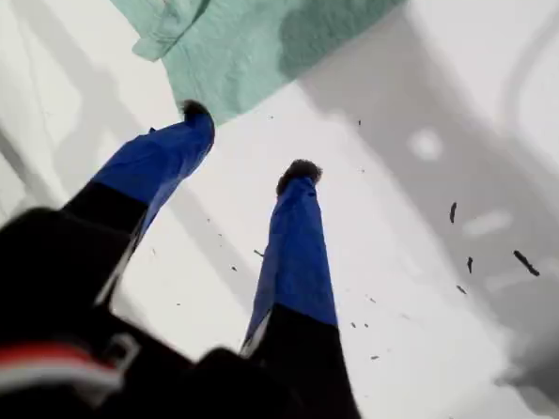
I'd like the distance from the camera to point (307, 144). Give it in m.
0.256m.
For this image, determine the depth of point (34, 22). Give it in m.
0.330m.
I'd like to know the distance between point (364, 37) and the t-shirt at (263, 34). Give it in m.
0.055m.
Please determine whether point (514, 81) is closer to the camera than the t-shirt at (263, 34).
Yes.
